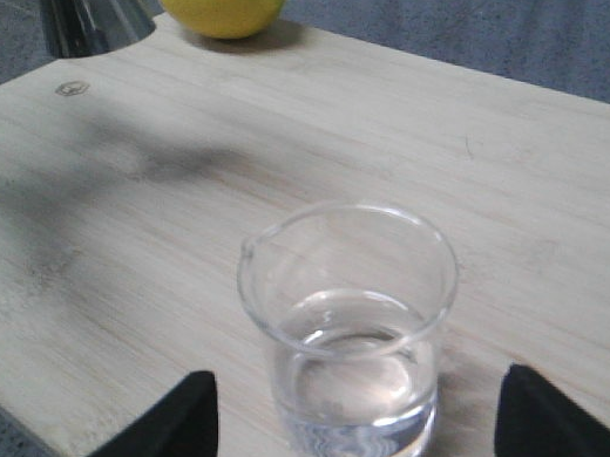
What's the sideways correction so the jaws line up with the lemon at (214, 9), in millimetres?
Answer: left: 83 millimetres
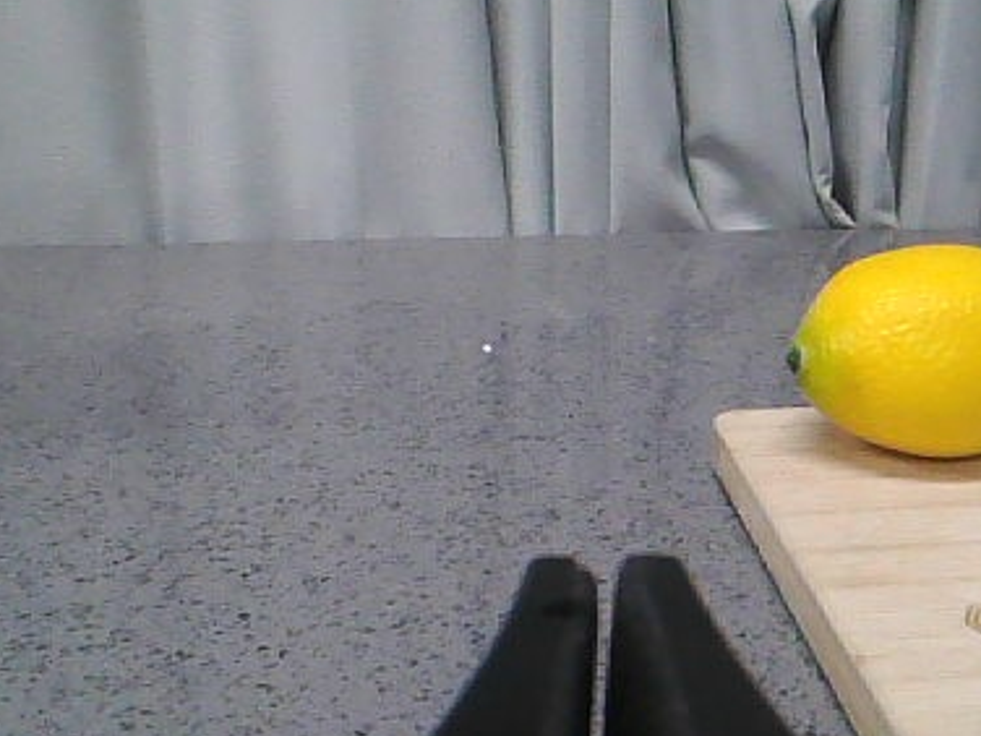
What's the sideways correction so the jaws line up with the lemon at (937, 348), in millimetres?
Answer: right: 98 millimetres
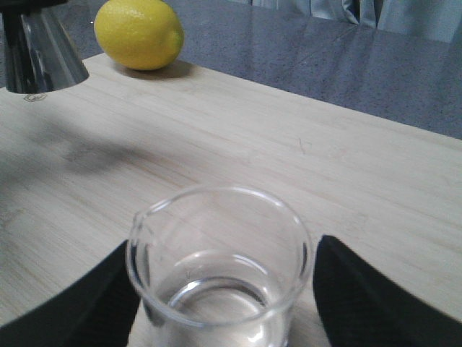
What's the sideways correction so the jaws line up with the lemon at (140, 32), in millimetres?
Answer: left: 76 millimetres
